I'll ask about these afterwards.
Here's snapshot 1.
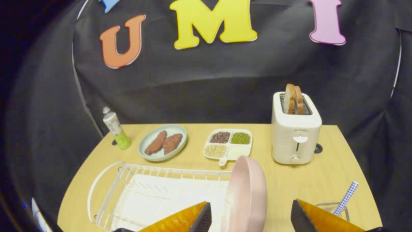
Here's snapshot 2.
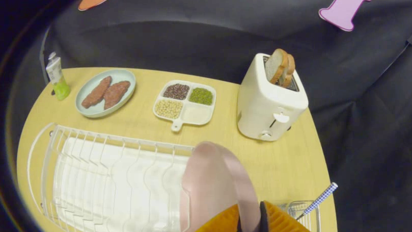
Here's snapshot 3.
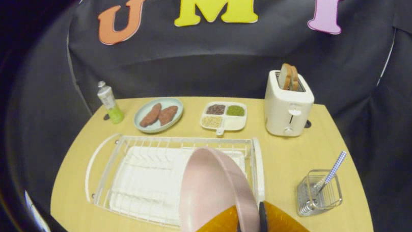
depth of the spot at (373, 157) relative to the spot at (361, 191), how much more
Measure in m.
0.240
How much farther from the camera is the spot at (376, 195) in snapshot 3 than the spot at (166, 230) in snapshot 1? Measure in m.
0.305
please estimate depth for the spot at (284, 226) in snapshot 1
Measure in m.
0.259
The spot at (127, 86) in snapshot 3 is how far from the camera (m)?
0.862
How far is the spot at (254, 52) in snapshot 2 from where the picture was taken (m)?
0.557
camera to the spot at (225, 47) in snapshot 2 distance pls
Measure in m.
0.556
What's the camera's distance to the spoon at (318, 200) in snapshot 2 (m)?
0.192
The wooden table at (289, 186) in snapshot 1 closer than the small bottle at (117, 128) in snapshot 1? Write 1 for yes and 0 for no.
1
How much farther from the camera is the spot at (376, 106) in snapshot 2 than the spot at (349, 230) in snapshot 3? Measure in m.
0.276
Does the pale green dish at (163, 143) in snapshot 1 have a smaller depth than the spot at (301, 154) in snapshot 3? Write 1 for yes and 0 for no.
0
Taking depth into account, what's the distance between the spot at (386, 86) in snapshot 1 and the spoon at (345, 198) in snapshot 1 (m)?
0.776
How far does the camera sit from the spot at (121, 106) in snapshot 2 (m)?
0.459
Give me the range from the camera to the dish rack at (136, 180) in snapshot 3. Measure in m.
0.413
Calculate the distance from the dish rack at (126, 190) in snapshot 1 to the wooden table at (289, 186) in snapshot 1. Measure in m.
0.507
